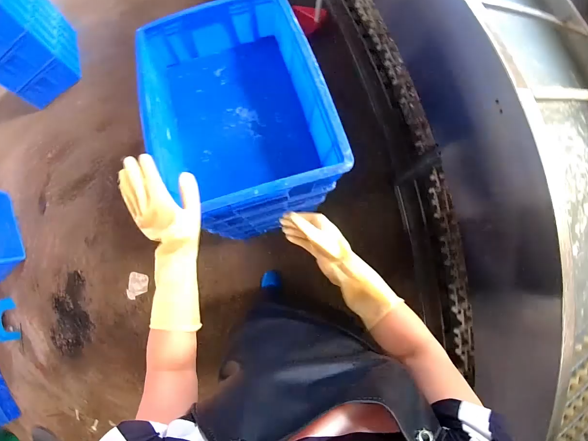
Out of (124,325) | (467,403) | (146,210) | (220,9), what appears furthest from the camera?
(124,325)

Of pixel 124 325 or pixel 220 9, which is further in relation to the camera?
pixel 124 325

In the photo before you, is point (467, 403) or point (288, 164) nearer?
point (467, 403)

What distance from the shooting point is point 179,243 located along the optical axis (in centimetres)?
44.0

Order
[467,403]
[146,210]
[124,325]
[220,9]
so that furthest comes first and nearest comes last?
[124,325] → [220,9] → [146,210] → [467,403]

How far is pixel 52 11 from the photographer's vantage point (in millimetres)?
1188

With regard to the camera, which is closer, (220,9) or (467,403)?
(467,403)

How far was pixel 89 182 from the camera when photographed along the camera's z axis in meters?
1.400

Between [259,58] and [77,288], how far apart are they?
1552 millimetres

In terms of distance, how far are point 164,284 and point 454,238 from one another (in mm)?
1145

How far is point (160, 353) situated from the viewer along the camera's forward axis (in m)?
0.397

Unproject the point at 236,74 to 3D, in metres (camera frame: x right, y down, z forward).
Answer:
(-0.150, -0.387, 0.720)

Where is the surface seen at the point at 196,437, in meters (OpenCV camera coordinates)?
(-0.085, 0.196, 0.207)

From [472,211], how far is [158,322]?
2.687 feet

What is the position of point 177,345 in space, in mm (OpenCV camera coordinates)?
(-178, 194, 411)

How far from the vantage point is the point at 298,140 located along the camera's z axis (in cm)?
71.0

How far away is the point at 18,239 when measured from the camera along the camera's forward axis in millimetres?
1400

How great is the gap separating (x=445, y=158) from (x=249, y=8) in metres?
0.712

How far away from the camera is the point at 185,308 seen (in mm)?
434

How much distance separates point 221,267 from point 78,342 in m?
1.040

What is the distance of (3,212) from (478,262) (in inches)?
107.19

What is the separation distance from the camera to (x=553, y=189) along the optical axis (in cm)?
42.9

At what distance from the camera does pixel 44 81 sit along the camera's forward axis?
1.252 meters
